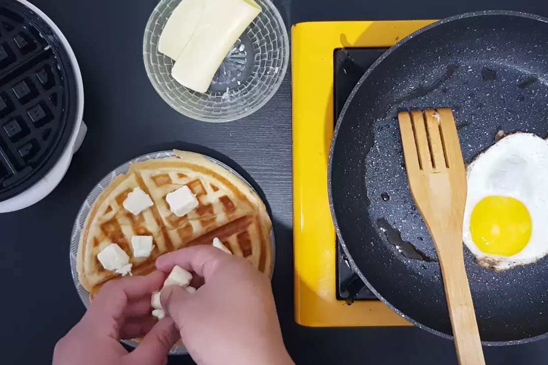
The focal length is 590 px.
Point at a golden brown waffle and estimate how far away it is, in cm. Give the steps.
Location: (169, 229)
Edges: (83, 229), (262, 205)
Span in pixels = √((262 - 83)² + (229 - 205)²) = 181 px
Actual span ≈ 16.5 cm
Depth = focal length · actual span / span in pixels = 590 · 16.5 / 181 = 53.8 cm
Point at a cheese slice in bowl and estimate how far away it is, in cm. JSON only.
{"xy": [212, 39], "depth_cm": 52.6}
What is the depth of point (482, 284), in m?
0.50
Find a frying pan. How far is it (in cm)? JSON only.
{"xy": [485, 106], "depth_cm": 51.0}
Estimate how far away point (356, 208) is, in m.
0.49
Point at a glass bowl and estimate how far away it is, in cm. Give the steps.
Location: (235, 71)
Edges: (146, 69), (287, 56)
Span in pixels = √((287 - 146)² + (69 - 56)²) = 142 px
Actual span ≈ 13.2 cm
Depth = focal length · actual span / span in pixels = 590 · 13.2 / 142 = 54.8 cm
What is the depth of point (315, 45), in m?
0.49
